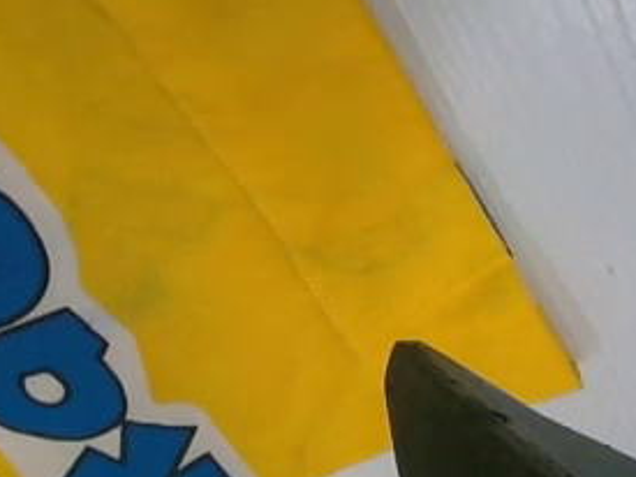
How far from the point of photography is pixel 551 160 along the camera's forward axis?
20.3 cm

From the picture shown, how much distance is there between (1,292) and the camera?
0.731ft

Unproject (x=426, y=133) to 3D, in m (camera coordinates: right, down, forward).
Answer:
(0.022, -0.022, 0.198)

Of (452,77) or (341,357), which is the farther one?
(341,357)

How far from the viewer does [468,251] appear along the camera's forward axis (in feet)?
0.706

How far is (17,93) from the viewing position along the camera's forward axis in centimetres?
19.2

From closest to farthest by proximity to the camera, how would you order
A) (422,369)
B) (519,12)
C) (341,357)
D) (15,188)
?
(422,369), (519,12), (15,188), (341,357)

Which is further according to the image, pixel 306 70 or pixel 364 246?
pixel 364 246

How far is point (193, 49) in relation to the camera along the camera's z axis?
0.187 meters

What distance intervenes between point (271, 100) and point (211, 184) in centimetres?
2.5

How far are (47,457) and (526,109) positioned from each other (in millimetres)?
164

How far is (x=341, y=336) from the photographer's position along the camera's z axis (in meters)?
0.230

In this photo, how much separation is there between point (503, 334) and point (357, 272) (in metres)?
0.040

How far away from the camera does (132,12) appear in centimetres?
18.2

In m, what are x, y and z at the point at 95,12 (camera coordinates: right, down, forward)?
(-0.046, -0.047, 0.182)

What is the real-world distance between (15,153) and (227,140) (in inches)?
1.94

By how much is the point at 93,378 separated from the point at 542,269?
4.62 inches

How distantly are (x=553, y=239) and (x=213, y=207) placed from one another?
77 millimetres

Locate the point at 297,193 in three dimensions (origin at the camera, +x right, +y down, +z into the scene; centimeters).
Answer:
(-0.5, -1.0, 20.7)

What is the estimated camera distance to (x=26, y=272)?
21.9cm

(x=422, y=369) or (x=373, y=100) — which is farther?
(x=373, y=100)

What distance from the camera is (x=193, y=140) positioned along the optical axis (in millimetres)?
199

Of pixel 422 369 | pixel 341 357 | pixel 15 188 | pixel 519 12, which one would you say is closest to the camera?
pixel 422 369
